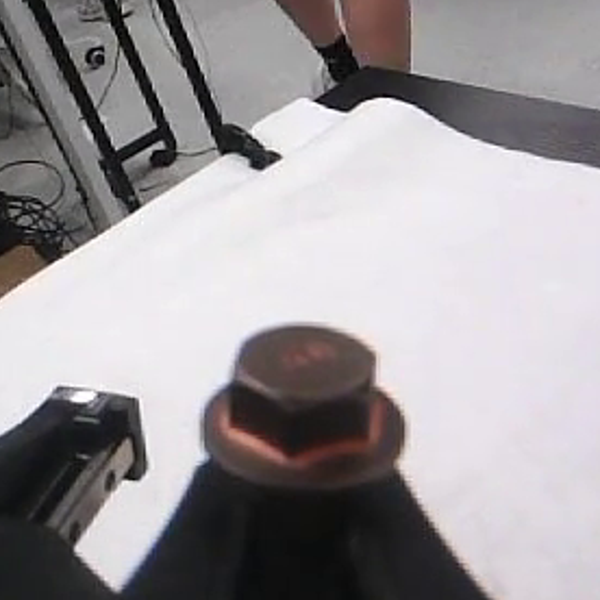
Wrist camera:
<question>Where in 3D space is the rusty hex-head bolt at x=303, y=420, relative to the camera? Use the camera axes x right, y down, z forward and give the answer in centimeters.</question>
<answer>[0.0, 1.6, 9.9]</answer>
